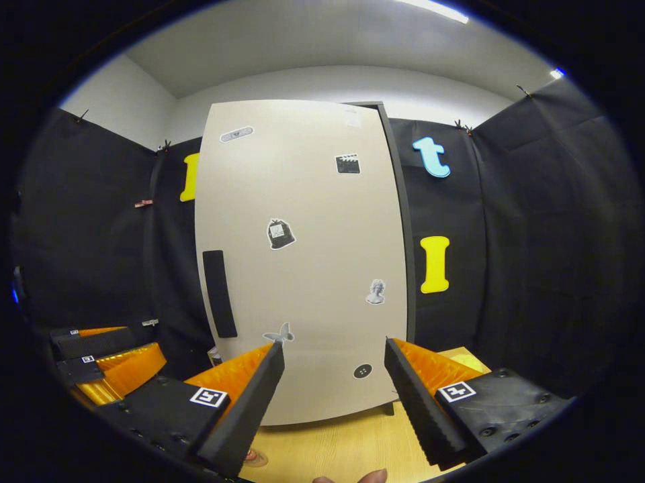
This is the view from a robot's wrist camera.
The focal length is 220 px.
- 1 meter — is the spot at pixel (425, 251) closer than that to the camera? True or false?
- True.
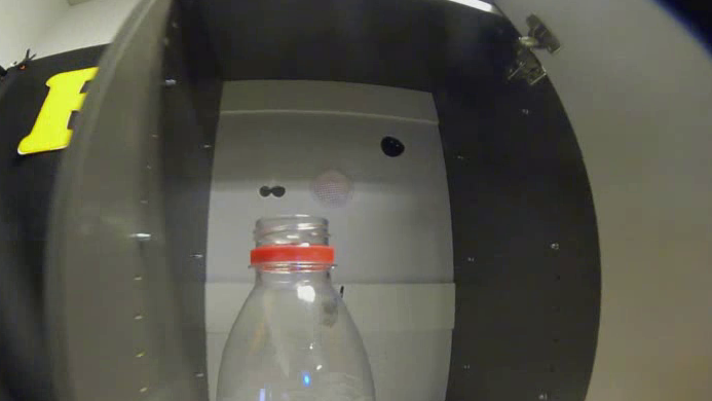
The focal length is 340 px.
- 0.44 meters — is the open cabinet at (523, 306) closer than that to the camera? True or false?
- True.
